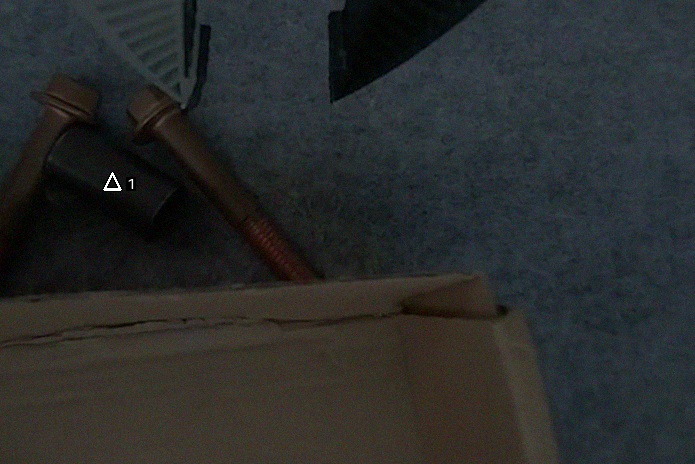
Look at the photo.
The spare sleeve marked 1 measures 1.6 cm across.
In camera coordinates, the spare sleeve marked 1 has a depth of 14.1 cm.
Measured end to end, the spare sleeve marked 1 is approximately 3.6 cm.
